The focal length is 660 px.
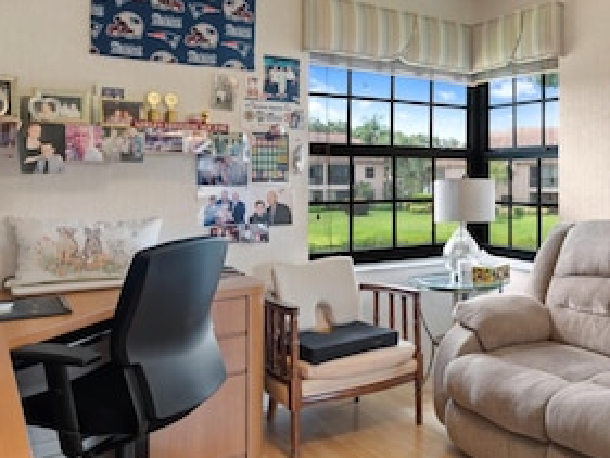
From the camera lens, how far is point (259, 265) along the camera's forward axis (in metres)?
3.74

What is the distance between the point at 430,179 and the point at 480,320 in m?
1.58

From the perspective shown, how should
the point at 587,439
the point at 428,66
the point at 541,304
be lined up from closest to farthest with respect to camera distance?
1. the point at 587,439
2. the point at 541,304
3. the point at 428,66

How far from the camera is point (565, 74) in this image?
364cm

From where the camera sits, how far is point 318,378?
3101mm

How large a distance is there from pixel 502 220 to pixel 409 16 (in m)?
1.49

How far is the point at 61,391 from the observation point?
228cm

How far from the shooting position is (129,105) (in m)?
3.39

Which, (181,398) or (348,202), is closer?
(181,398)

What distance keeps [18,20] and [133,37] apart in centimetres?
47

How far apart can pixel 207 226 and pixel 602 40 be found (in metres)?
2.37

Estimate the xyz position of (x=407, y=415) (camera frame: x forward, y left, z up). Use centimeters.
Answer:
(347, -54, -95)

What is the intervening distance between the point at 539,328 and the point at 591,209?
877 mm

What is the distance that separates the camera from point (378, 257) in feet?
13.8

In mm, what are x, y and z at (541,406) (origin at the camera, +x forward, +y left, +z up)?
(2399, -882, -663)

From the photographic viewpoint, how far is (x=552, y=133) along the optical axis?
392 centimetres

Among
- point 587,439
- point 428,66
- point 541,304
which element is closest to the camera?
point 587,439

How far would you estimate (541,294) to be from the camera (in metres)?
3.24

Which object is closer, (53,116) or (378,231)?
(53,116)

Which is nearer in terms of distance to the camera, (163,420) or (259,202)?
(163,420)

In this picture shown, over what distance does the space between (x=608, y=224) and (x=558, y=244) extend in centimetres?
32

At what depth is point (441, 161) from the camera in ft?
14.5

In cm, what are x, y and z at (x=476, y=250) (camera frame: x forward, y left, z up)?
(377, -101, -13)
